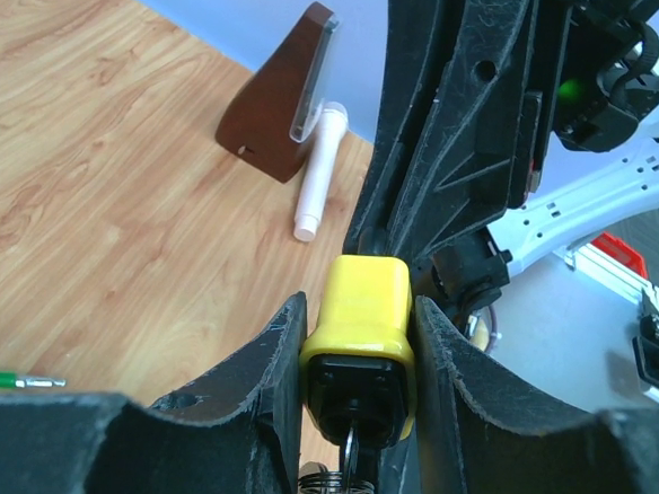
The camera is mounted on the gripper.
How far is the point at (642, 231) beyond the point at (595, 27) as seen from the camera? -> approx. 260.9 cm
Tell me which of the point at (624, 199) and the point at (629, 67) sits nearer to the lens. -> the point at (629, 67)
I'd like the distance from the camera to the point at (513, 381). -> approx. 8.2 cm
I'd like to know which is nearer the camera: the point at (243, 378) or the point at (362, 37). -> the point at (243, 378)
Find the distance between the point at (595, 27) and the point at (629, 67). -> approx. 5.5 cm
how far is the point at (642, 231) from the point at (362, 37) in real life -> approx. 285.0 cm
